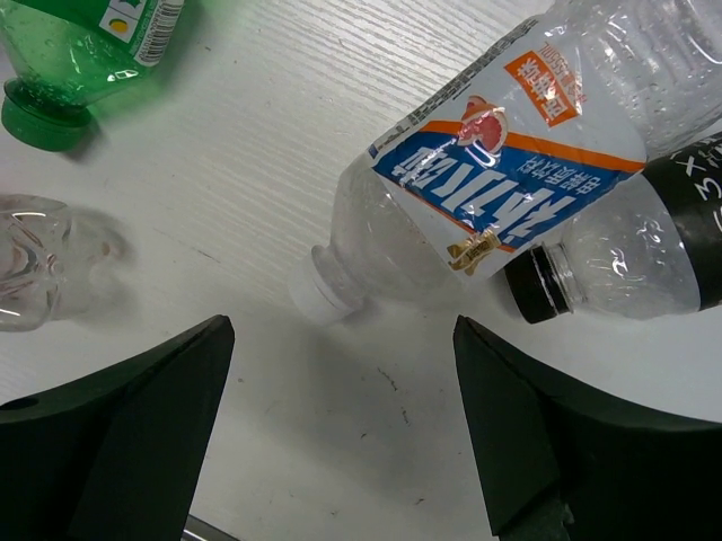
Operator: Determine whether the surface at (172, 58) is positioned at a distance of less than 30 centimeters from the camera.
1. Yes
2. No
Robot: 1. Yes
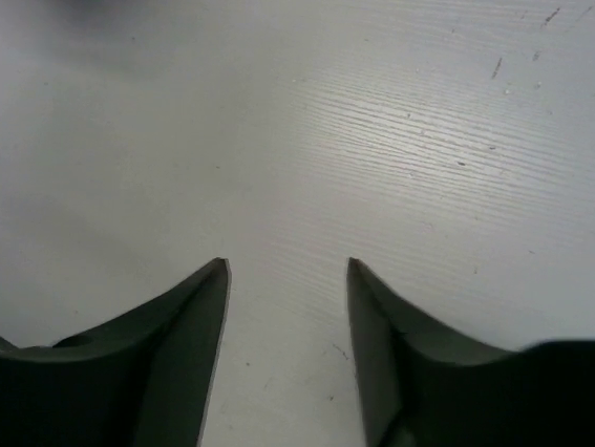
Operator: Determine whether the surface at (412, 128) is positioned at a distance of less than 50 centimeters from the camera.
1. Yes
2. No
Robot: 1. Yes
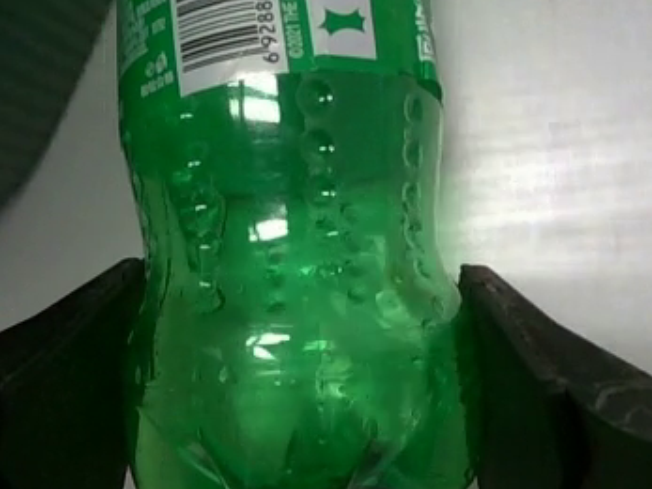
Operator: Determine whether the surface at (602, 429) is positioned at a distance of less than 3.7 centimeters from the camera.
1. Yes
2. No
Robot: 2. No
